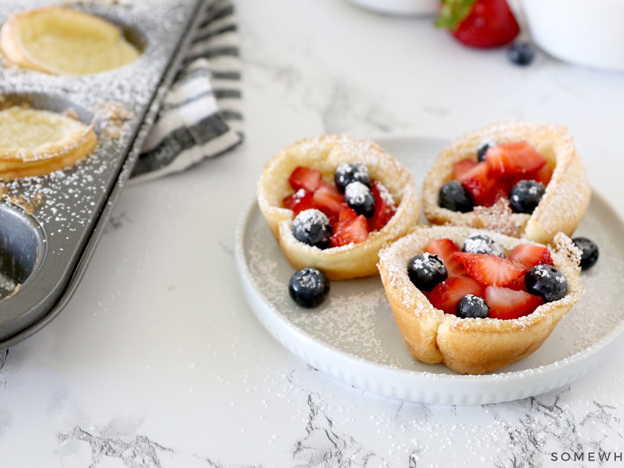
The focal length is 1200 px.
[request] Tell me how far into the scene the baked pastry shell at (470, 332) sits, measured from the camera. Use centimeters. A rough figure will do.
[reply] I'd say 47 centimetres.
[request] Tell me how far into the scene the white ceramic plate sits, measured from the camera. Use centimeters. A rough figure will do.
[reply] I'd say 50 centimetres.
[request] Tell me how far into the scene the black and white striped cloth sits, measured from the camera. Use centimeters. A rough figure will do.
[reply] I'd say 67 centimetres.
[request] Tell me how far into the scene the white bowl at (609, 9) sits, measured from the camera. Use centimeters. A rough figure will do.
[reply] I'd say 64 centimetres.
